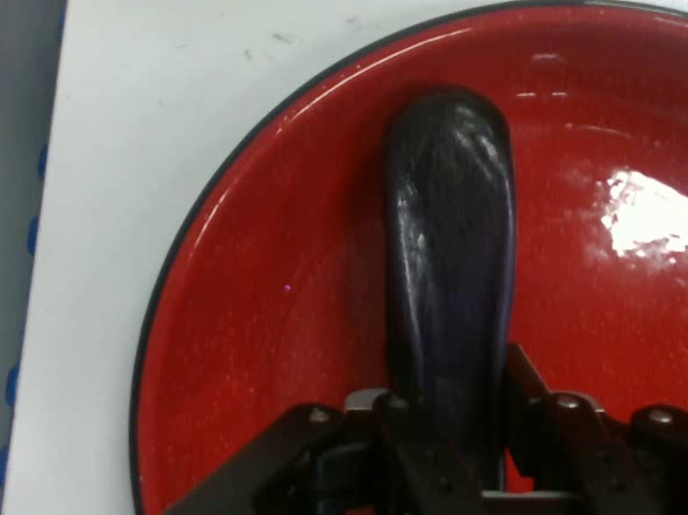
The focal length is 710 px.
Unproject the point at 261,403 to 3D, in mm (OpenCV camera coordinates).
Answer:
(-27, 48, 234)

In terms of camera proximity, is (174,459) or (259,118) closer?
(174,459)

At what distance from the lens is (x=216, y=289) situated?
221 mm

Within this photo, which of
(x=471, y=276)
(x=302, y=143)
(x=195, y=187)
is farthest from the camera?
(x=195, y=187)

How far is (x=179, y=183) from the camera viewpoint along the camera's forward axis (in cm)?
25.2

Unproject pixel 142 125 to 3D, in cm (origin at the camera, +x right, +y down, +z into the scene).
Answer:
(-7.3, -4.8, 25.6)

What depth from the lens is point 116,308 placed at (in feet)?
0.814

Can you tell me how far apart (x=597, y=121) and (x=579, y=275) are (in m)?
0.050

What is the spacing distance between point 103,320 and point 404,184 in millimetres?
121

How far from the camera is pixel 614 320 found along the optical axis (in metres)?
0.229

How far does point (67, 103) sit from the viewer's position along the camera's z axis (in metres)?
0.260

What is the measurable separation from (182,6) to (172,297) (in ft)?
0.386

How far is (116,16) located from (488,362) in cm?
18.4

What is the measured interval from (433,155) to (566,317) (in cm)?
7.6

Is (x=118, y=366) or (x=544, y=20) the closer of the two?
(x=544, y=20)

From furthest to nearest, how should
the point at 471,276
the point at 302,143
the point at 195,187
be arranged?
the point at 195,187
the point at 302,143
the point at 471,276

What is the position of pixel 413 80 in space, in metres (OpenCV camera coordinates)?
(0.021, -0.055, 0.218)

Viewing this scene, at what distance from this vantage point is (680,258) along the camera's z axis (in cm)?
23.0

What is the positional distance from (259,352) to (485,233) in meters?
0.087

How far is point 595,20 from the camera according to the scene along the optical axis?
0.671 ft

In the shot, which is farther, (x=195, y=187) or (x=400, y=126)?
(x=195, y=187)

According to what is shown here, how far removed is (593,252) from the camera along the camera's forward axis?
0.233 meters

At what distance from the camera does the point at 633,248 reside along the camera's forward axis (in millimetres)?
231
